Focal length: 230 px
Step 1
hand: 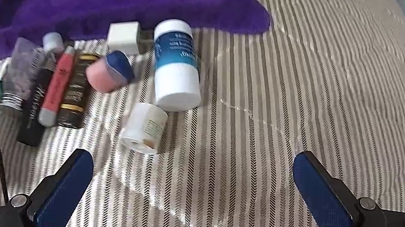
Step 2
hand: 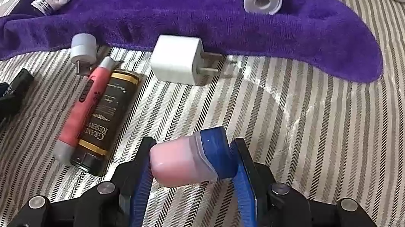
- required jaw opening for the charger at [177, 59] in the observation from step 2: 0.033m.
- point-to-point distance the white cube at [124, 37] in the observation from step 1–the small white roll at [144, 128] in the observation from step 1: 0.095m.
